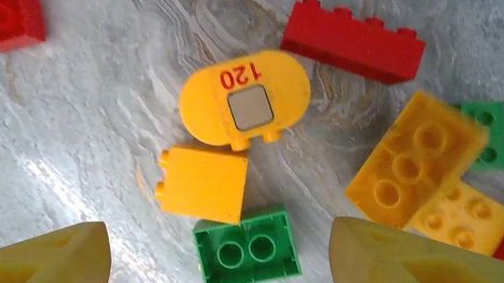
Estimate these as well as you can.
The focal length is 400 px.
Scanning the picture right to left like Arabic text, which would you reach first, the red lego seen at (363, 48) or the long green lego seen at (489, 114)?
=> The long green lego.
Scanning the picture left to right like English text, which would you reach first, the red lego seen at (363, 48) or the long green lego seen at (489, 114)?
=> The red lego.
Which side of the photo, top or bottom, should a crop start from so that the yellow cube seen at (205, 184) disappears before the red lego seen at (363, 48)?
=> Bottom.
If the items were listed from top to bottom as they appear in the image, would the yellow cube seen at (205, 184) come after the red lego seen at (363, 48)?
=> Yes.
